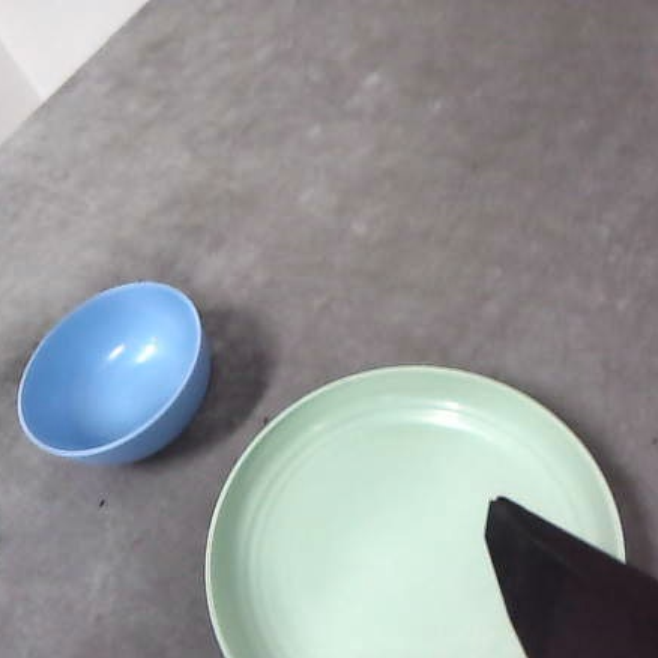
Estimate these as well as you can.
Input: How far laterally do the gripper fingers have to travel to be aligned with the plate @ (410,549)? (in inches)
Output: That's 3.4 in to the right.
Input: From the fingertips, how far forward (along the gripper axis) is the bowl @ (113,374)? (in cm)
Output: 35.6 cm or so.
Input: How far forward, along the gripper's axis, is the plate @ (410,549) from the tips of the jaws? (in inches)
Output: Around 7.2 in forward.
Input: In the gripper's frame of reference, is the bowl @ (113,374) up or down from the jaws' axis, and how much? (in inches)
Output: Move 4.7 in down.
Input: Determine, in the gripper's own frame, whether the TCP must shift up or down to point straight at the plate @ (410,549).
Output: It's down.
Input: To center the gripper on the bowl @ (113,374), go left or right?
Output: left
